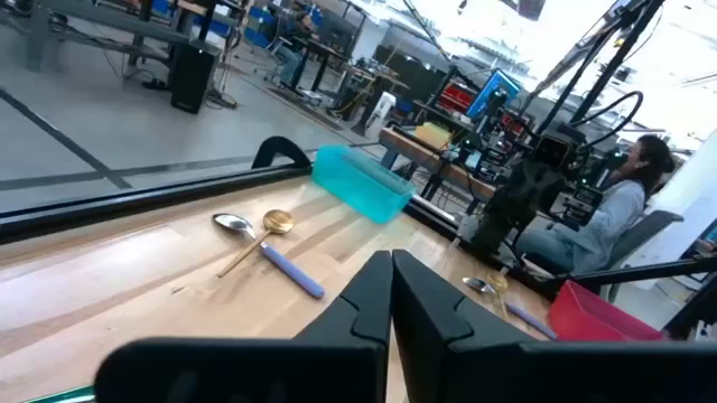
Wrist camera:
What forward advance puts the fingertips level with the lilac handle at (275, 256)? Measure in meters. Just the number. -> 0.265
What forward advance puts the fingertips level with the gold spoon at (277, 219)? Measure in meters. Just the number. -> 0.341
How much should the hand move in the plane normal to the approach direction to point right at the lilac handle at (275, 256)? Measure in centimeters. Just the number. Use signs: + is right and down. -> (-10.7, 13.8)
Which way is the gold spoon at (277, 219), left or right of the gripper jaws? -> left
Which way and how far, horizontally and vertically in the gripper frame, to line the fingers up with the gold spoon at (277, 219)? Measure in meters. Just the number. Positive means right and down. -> (-0.120, 0.125)
